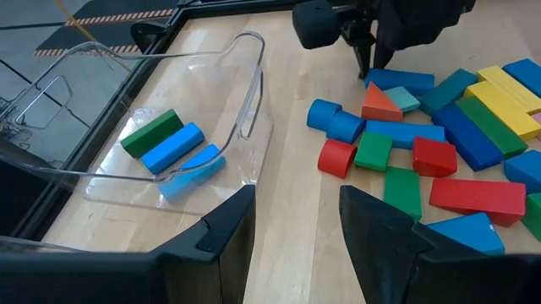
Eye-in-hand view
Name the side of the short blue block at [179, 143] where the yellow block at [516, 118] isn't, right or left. left
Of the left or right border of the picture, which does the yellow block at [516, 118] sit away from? left
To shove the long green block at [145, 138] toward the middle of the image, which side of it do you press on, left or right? left
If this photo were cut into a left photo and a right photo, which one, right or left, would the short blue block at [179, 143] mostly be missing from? right
